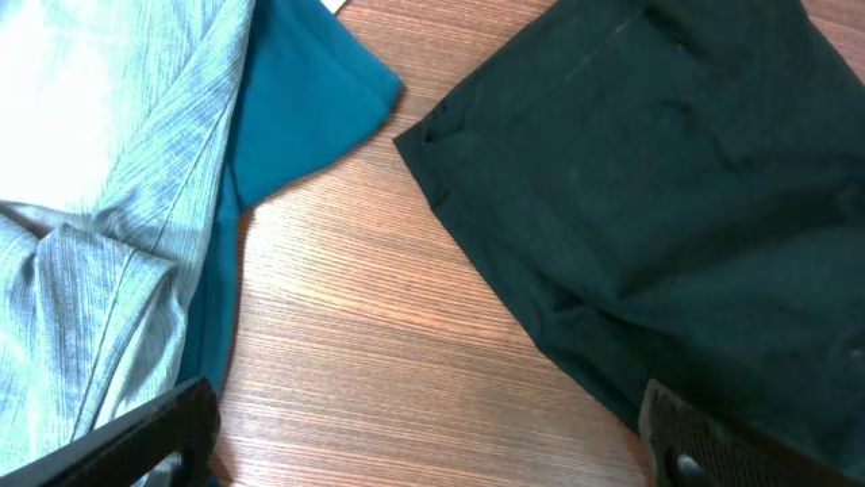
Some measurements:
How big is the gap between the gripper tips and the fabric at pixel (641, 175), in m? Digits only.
0.268

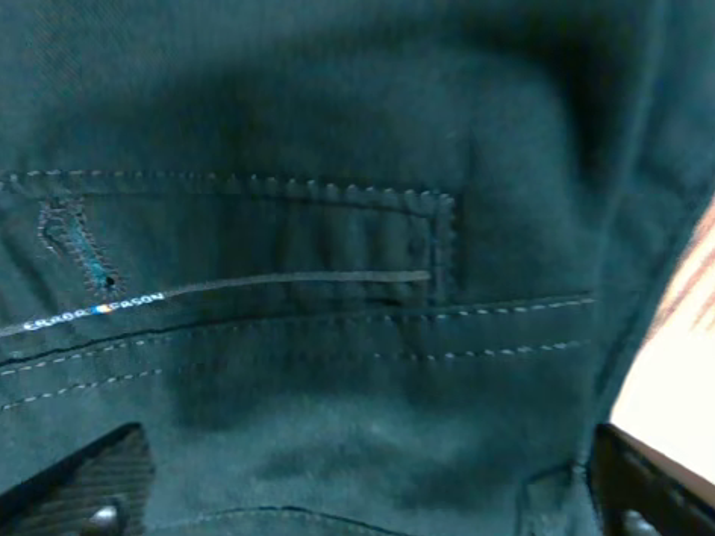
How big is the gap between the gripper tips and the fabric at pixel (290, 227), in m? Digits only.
0.051

